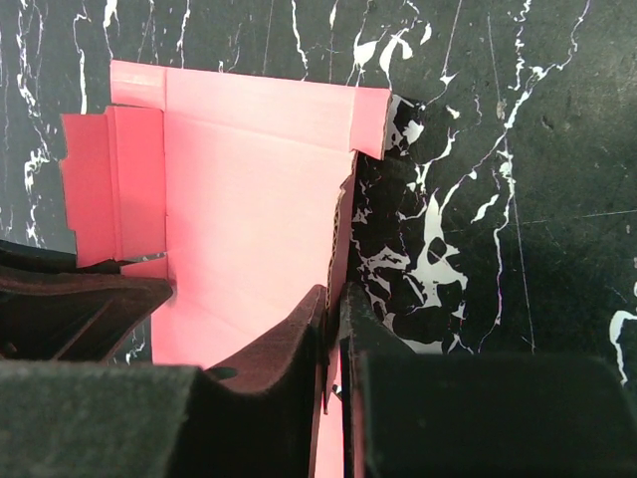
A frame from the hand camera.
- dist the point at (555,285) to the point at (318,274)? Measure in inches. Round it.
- About 4in apart.
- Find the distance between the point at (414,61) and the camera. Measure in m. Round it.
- 0.14m, roughly.
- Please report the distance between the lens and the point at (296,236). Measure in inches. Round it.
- Depth: 7in.
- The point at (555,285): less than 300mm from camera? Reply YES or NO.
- YES
